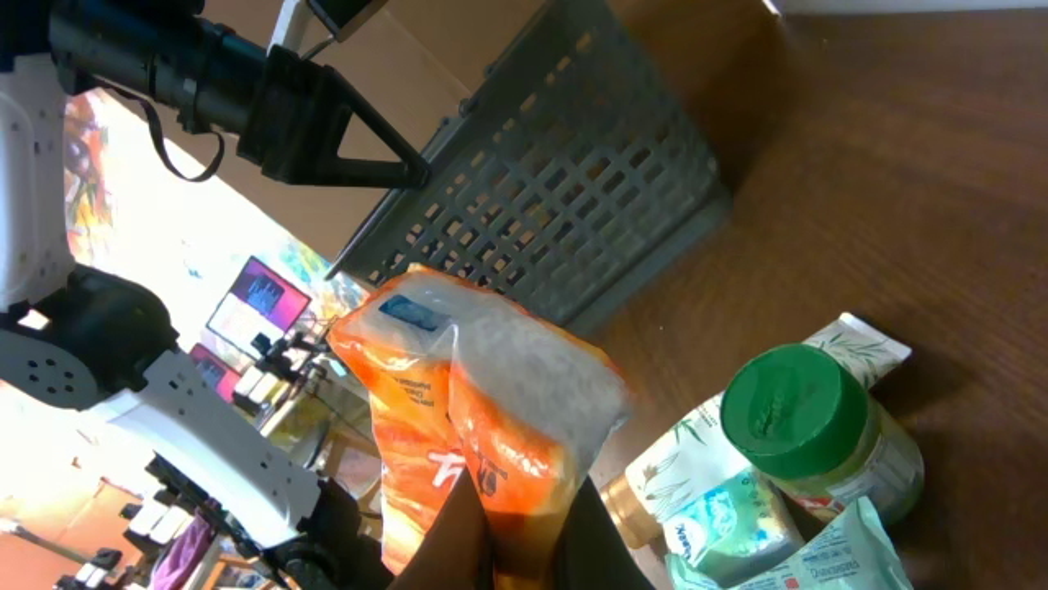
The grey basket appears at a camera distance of 54 cm.
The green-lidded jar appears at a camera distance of 24 cm.
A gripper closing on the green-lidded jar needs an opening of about 6 cm.
